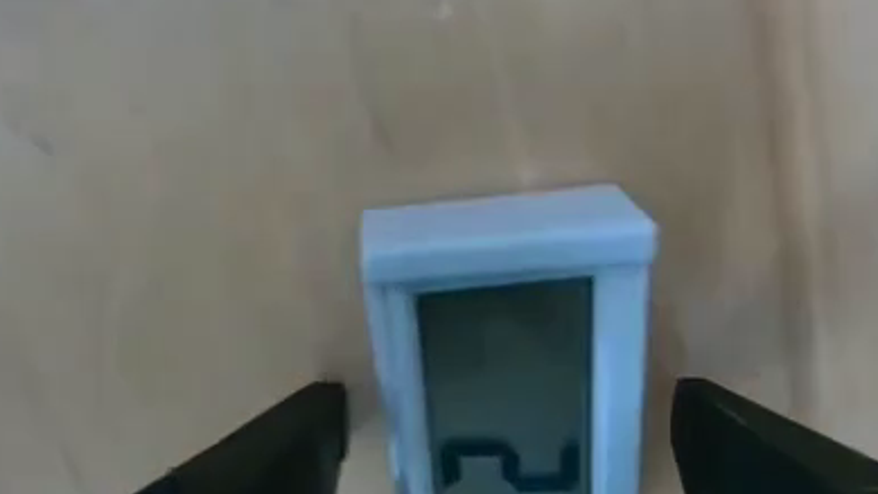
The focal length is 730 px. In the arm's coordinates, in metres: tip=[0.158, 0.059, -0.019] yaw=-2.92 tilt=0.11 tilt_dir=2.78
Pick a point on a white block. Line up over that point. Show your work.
White block: at (504, 409)
Going straight down, the gripper lands at: (509, 406)
Error right in the picture ≈ -0.002 m
Error up in the picture ≈ 0.006 m
Picture right, in the arm's axes = (cos(yaw), sin(yaw)) = (cos(-2.92), sin(-2.92)) = (-0.976, -0.220)
Picture up, in the arm's axes = (-sin(yaw), cos(yaw)) = (0.220, -0.976)
Move = error right · picture right + error up · picture up = -0.002 · (-0.976, -0.220) + 0.006 · (0.220, -0.976) = (0.003, -0.005) m
Goal = tip + move = (0.158, 0.059) + (0.003, -0.005) = (0.161, 0.054) m
Distance to move = √(0.003² + (-0.005)²) = 0.006 m
Already lined up (within 0.02 m)? 0.006 < 0.02, so yes
